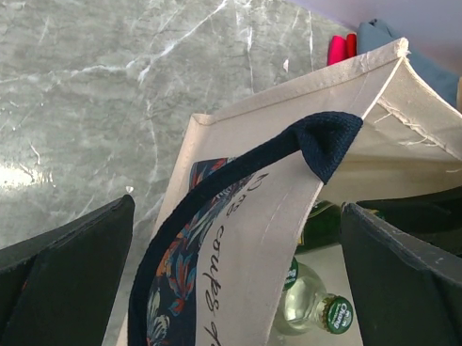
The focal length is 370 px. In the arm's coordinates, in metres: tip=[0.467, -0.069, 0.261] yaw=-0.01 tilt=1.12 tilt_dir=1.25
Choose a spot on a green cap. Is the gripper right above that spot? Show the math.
Green cap: pixel (338, 313)
Where the gripper would land: (108, 214)
Error right in the image ≈ 0.134 m
Error up in the image ≈ -0.072 m
Image right, in the arm's axes = (cos(yaw), sin(yaw)) = (cos(-0.01), sin(-0.01)) = (1.000, -0.010)
Image up, in the arm's axes = (-sin(yaw), cos(yaw)) = (0.010, 1.000)
Move = error right · image right + error up · image up = 0.134 · (1.000, -0.010) + (-0.072) · (0.010, 1.000) = (0.133, -0.073) m
Target = tip + move = (0.467, -0.069) + (0.133, -0.073) = (0.600, -0.142) m
Length of the move = √(0.133² + (-0.073)²) = 0.152 m
Lined up (within 0.02 m)? 0.152 ≥ 0.02, so no
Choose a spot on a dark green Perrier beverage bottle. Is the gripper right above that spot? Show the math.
Dark green Perrier beverage bottle: pixel (321, 228)
Where the gripper would land: (108, 214)
Error right in the image ≈ 0.176 m
Error up in the image ≈ -0.011 m
Image right, in the arm's axes = (cos(yaw), sin(yaw)) = (cos(-0.01), sin(-0.01)) = (1.000, -0.010)
Image up, in the arm's axes = (-sin(yaw), cos(yaw)) = (0.010, 1.000)
Move = error right · image right + error up · image up = 0.176 · (1.000, -0.010) + (-0.011) · (0.010, 1.000) = (0.176, -0.013) m
Target = tip + move = (0.467, -0.069) + (0.176, -0.013) = (0.643, -0.082) m
Length of the move = √(0.176² + (-0.013)²) = 0.176 m
Lined up (within 0.02 m)? 0.176 ≥ 0.02, so no
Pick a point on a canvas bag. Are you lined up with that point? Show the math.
Canvas bag: pixel (415, 148)
Where the gripper would land: (108, 214)
Error right in the image ≈ 0.166 m
Error up in the image ≈ 0.049 m
Image right, in the arm's axes = (cos(yaw), sin(yaw)) = (cos(-0.01), sin(-0.01)) = (1.000, -0.010)
Image up, in the arm's axes = (-sin(yaw), cos(yaw)) = (0.010, 1.000)
Move = error right · image right + error up · image up = 0.166 · (1.000, -0.010) + 0.049 · (0.010, 1.000) = (0.166, 0.047) m
Target = tip + move = (0.467, -0.069) + (0.166, 0.047) = (0.633, -0.022) m
Length of the move = √(0.166² + 0.047²) = 0.173 m
Lined up (within 0.02 m)? 0.173 ≥ 0.02, so no
